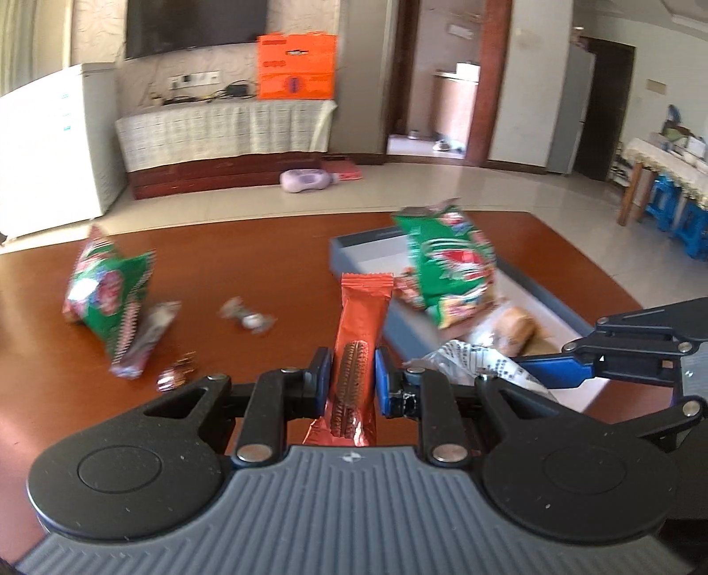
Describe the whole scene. A robot gripper holds a shiny orange-red packet above a brown tabletop. Colourful packages and small wrapped items lie on the tabletop, some of them in a grey-sided tray. Behind it is a tiled room with a dark screen on the wall, a cloth-covered stand and an open doorway.
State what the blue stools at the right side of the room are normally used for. They are normally used for sitting on.
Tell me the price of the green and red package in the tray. I can't tell its price from the photo.
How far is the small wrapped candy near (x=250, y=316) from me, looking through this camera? 30.7 centimeters.
